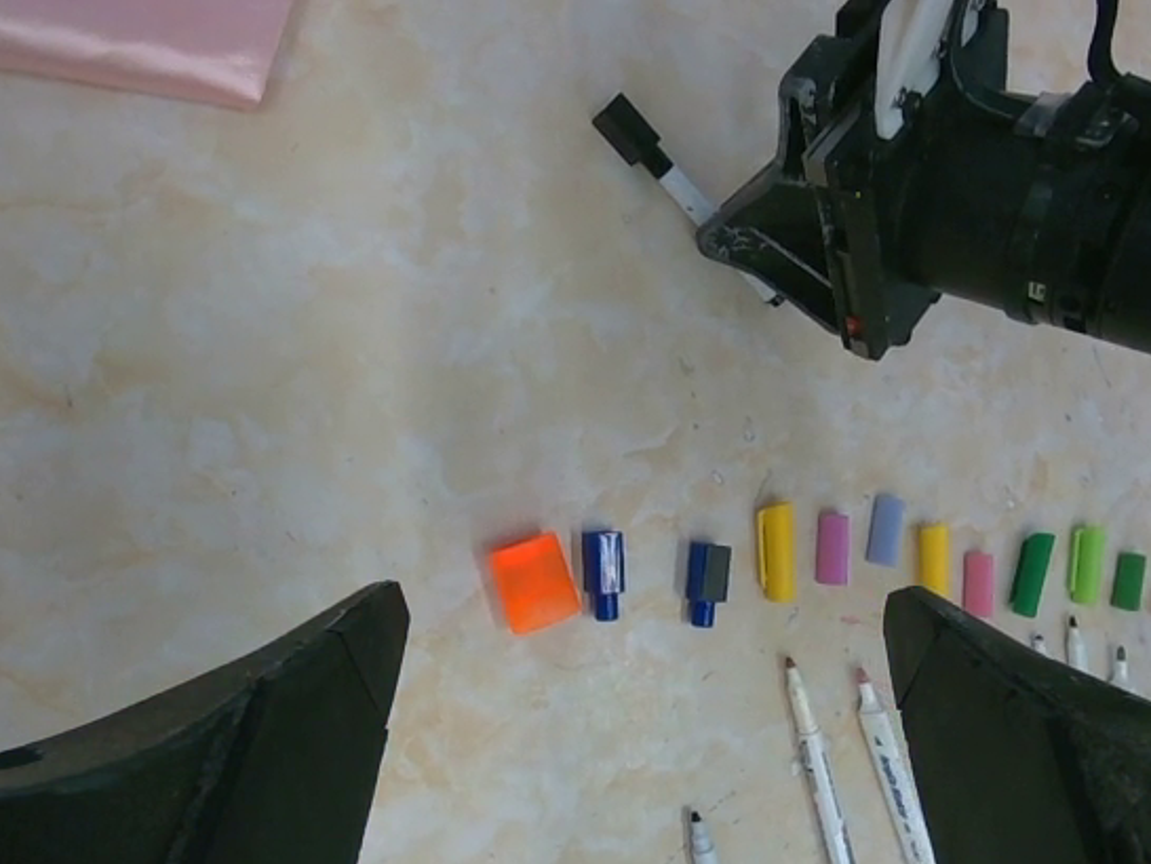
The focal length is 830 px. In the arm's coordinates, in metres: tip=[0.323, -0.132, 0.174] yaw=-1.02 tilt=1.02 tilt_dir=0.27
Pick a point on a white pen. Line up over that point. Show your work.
White pen: at (812, 744)
Going straight down, the gripper lands at: (471, 591)
Gap right in the image: about 0.145 m
Gap up in the image: about -0.067 m
Image right, in the arm's axes = (cos(yaw), sin(yaw)) = (cos(-1.02), sin(-1.02)) = (0.523, -0.852)
Image up, in the arm's axes = (-sin(yaw), cos(yaw)) = (0.852, 0.523)
Move = gap right * image right + gap up * image up = 0.145 * (0.523, -0.852) + (-0.067) * (0.852, 0.523) = (0.019, -0.159) m
Goal = tip + move = (0.323, -0.132) + (0.019, -0.159) = (0.342, -0.291) m
Distance to move = sqrt(0.019^2 + (-0.159)^2) = 0.160 m
Lined up already (within 0.02 m)? 0.160 >= 0.02, so no
